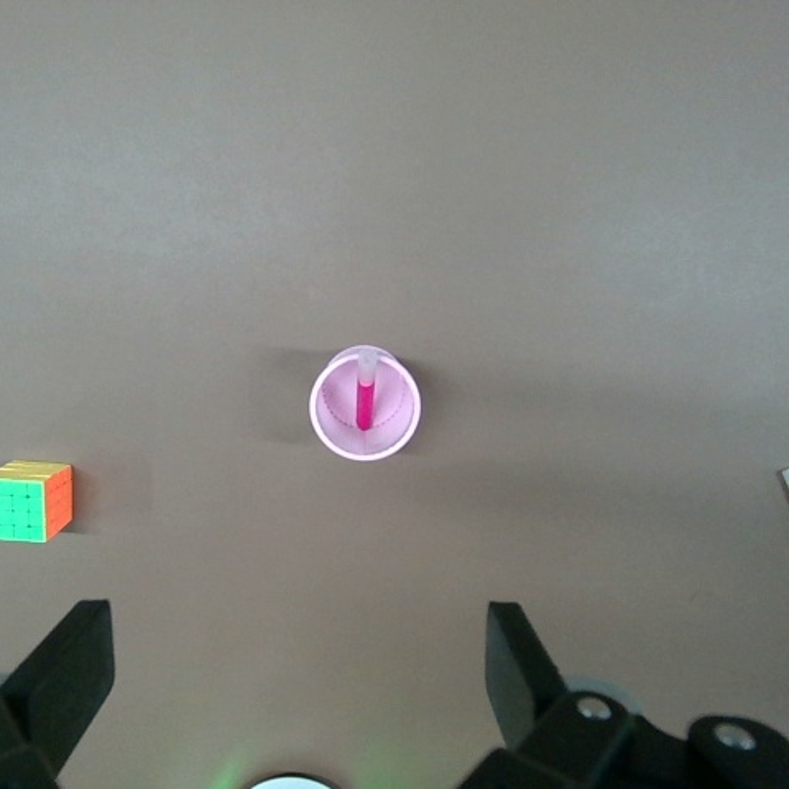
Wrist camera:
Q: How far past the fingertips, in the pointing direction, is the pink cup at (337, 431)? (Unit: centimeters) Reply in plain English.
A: The forward distance from the fingertips along the gripper's pointing direction to the pink cup at (337, 431) is 41.1cm.
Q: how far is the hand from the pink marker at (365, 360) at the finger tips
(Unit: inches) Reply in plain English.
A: The pink marker at (365, 360) is located 14.0in from the end effector's fingertips.
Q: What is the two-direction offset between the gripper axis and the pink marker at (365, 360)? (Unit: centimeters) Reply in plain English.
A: In gripper coordinates, pointing the fingers straight at the pink marker at (365, 360) calls for a shift of 3.0cm right and 6.4cm up.
